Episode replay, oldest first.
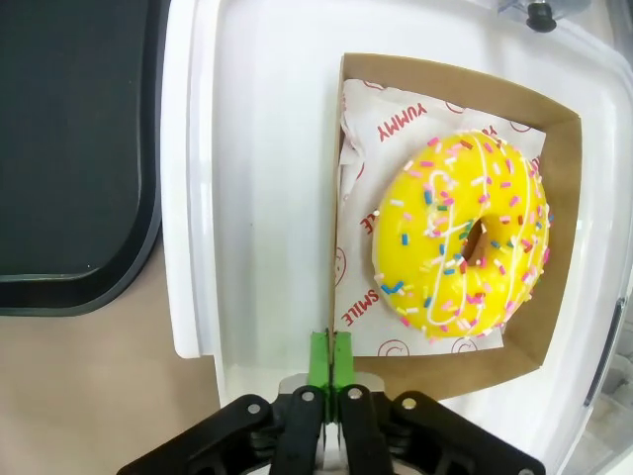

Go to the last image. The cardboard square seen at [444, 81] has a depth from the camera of 12.9 cm.
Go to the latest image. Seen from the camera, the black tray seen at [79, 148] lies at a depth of 13.0 cm.
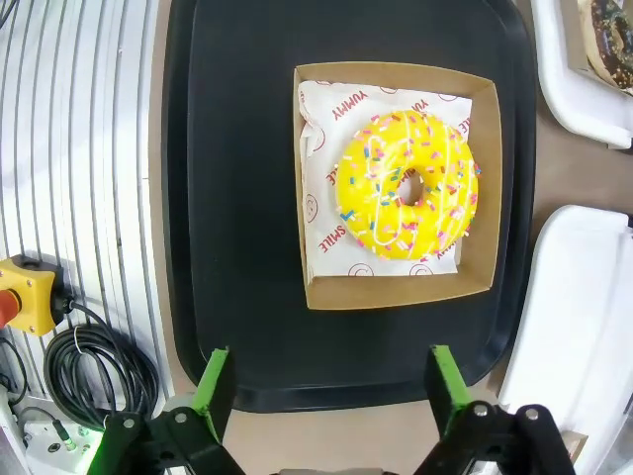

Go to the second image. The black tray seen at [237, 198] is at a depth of 22.8 cm.
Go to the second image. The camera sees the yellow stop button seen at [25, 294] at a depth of 30.0 cm.
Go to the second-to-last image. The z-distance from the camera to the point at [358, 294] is 15.7 cm.
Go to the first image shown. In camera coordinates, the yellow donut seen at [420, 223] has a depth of 12.7 cm.
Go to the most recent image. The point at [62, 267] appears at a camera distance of 35.4 cm.
